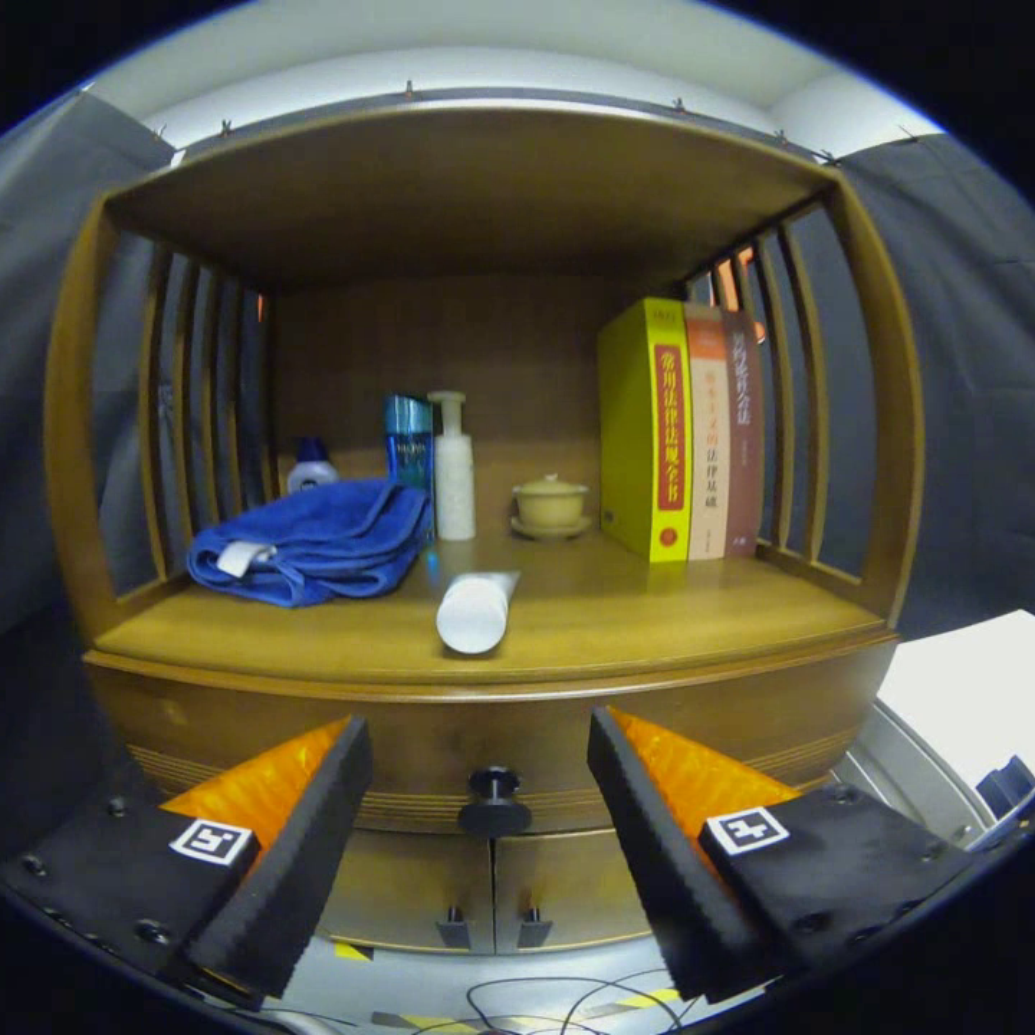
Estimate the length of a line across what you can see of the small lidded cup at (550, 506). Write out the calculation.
True size ~ 7.7 cm
Edges: (512, 506), (585, 506)
Size in pixels = 585 - 512 = 73 px
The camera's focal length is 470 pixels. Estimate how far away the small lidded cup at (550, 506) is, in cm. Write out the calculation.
Distance = focal length * true size / size in pixels = 470 * 7.7 / 73 = 49.6 cm
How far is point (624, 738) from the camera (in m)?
0.119
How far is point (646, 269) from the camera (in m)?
0.463
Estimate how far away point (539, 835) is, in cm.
23.2
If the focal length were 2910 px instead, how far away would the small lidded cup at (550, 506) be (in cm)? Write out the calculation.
Distance = focal length * true size / size in pixels = 2910 * 7.7 / 73 = 306.9 cm
